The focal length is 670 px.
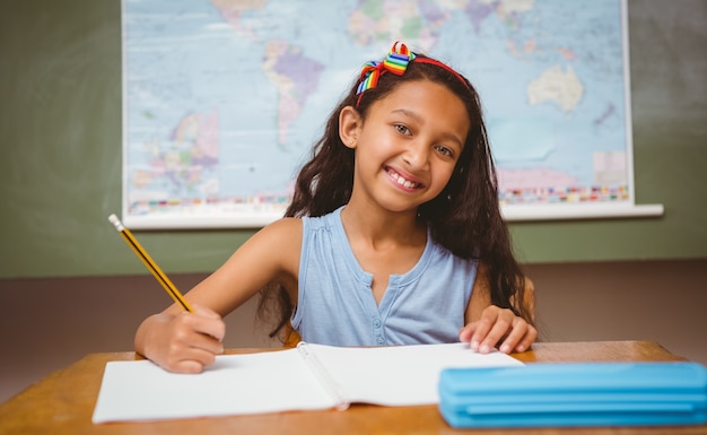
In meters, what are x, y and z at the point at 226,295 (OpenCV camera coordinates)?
(-0.21, 0.13, 1.10)

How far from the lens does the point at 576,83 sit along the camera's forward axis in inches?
81.0

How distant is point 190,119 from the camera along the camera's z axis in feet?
6.64

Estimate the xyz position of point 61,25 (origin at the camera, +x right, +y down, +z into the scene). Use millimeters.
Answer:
(-869, -572, 1980)

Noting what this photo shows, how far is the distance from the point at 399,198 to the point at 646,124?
1.27 metres

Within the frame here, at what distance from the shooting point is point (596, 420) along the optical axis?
47cm

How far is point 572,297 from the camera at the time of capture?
2471mm

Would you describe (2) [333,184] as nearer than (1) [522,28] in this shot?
Yes

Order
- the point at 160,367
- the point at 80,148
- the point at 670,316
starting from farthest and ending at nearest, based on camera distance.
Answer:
the point at 670,316 → the point at 80,148 → the point at 160,367

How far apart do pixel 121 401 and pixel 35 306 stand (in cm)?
209

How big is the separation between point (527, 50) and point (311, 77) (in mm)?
674

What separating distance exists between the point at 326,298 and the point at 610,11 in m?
1.45

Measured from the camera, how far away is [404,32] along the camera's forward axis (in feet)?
6.73

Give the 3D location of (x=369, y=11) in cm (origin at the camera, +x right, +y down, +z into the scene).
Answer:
(5, -63, 204)

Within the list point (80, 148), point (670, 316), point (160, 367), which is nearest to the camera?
point (160, 367)

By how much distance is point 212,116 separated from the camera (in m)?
2.04

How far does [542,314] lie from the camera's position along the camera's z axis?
245 cm

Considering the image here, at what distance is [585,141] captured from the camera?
207cm

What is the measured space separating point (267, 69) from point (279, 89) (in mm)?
72

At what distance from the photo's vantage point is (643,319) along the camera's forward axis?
249 centimetres

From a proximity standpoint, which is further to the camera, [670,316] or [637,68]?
[670,316]

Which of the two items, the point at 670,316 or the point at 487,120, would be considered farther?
the point at 670,316

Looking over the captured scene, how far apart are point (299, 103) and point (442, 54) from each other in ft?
1.51
